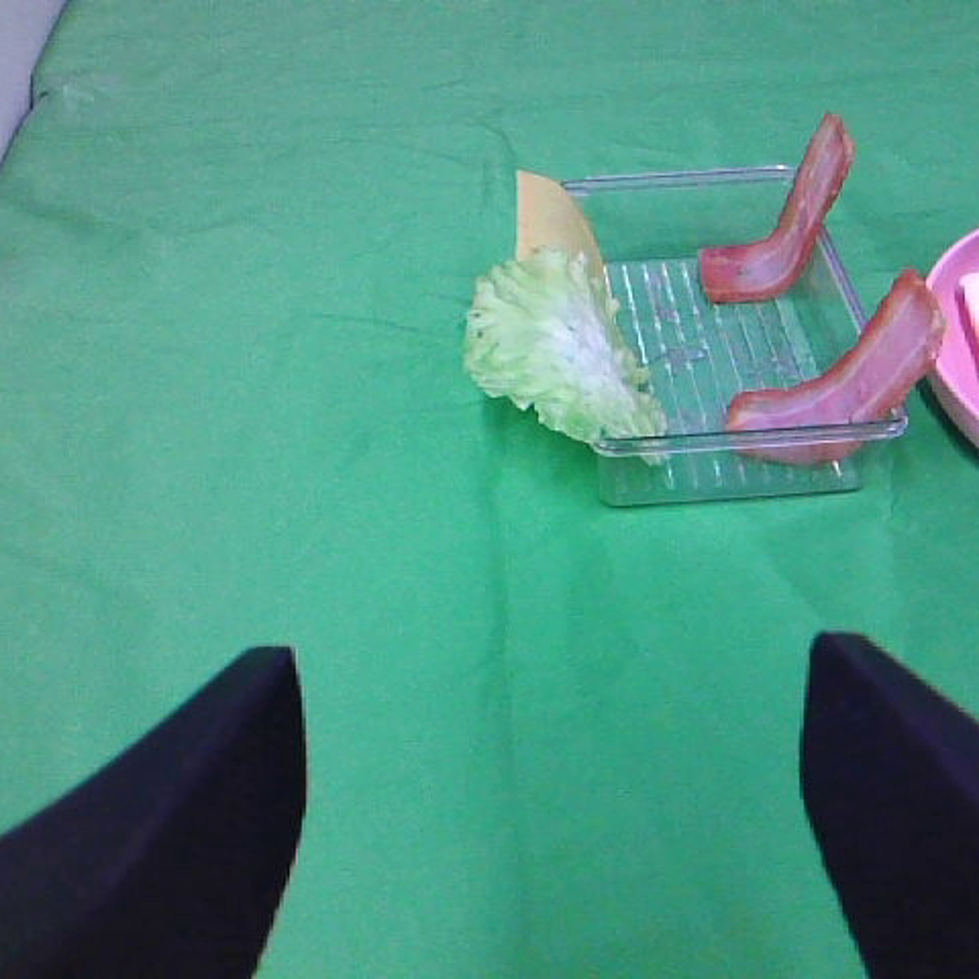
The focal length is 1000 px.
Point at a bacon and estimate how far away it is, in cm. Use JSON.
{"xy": [739, 274], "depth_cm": 54.7}
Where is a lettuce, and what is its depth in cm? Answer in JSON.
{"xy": [543, 345], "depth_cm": 43.6}
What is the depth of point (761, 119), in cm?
66.2
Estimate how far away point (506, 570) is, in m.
0.428
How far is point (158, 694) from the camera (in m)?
0.391
